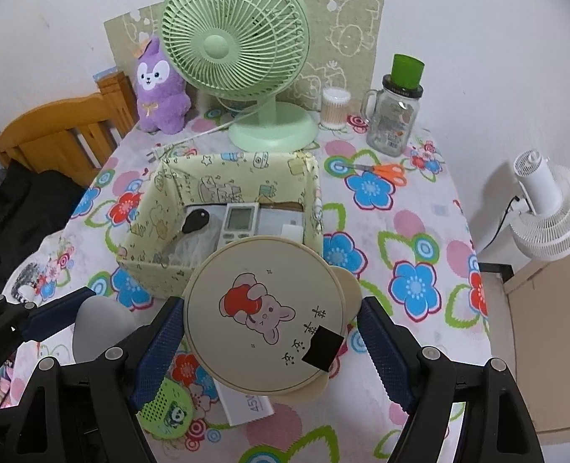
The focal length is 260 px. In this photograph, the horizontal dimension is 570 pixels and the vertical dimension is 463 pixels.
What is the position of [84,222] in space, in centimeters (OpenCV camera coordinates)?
(-35.6, -1.7, 35.9)

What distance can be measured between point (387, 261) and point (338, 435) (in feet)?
0.73

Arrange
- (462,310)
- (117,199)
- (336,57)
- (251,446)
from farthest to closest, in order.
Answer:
(336,57)
(117,199)
(462,310)
(251,446)

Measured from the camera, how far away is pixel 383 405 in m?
0.22

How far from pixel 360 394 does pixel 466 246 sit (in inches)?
10.74

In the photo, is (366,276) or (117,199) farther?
(117,199)

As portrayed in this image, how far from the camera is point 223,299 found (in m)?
0.11

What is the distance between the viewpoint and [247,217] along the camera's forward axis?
0.33 meters

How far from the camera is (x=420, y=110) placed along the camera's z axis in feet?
1.61

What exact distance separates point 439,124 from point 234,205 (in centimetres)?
52.6

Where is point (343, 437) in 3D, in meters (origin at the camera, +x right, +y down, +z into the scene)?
(0.064, 0.215, 0.202)

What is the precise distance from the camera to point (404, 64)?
0.30m

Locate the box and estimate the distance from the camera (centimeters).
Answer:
(140, 252), 24.3 centimeters

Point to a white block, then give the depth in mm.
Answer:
[242,402], 206 mm

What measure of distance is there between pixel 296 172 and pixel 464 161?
1.871 feet

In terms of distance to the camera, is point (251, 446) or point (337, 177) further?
point (337, 177)

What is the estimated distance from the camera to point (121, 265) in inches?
8.45

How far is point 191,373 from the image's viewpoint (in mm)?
242

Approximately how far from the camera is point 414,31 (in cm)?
34.3
